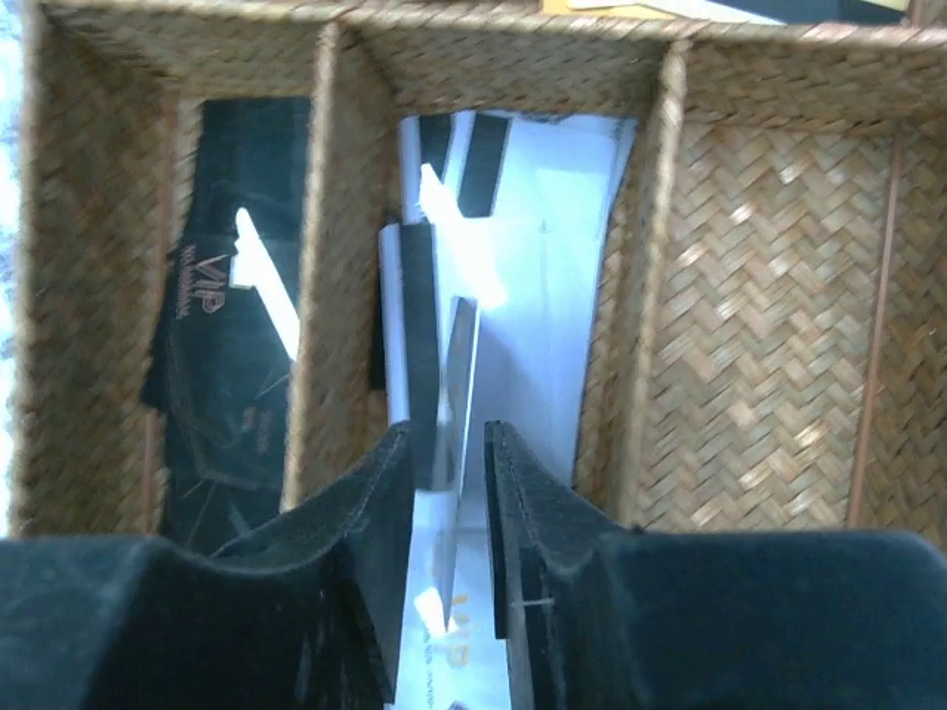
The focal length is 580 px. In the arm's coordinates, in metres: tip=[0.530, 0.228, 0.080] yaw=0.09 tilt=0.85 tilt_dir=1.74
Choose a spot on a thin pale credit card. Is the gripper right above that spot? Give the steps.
Thin pale credit card: pixel (456, 377)
Where the gripper would land: (474, 414)
Offset right in the image ≈ -0.006 m
Offset up in the image ≈ 0.013 m
Image right, in the arm's axes = (cos(yaw), sin(yaw)) = (cos(0.09), sin(0.09)) = (0.996, 0.090)
Image up, in the arm's axes = (-sin(yaw), cos(yaw)) = (-0.090, 0.996)
Move = offset right * image right + offset up * image up = -0.006 * (0.996, 0.090) + 0.013 * (-0.090, 0.996) = (-0.007, 0.012) m
Goal = tip + move = (0.530, 0.228) + (-0.007, 0.012) = (0.523, 0.240) m
Length of the move = sqrt((-0.007)^2 + 0.012^2) = 0.014 m
Lined up (within 0.02 m)? 0.014 < 0.02, so yes
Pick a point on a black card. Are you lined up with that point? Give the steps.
Black card: pixel (224, 340)
Where the gripper would land: (474, 414)
Offset right in the image ≈ -0.089 m
Offset up in the image ≈ 0.026 m
Image right, in the arm's axes = (cos(yaw), sin(yaw)) = (cos(0.09), sin(0.09)) = (0.996, 0.090)
Image up, in the arm's axes = (-sin(yaw), cos(yaw)) = (-0.090, 0.996)
Move = offset right * image right + offset up * image up = -0.089 * (0.996, 0.090) + 0.026 * (-0.090, 0.996) = (-0.091, 0.018) m
Goal = tip + move = (0.530, 0.228) + (-0.091, 0.018) = (0.439, 0.246) m
Length of the move = sqrt((-0.091)^2 + 0.018^2) = 0.093 m
Lined up (within 0.02 m)? 0.093 >= 0.02, so no
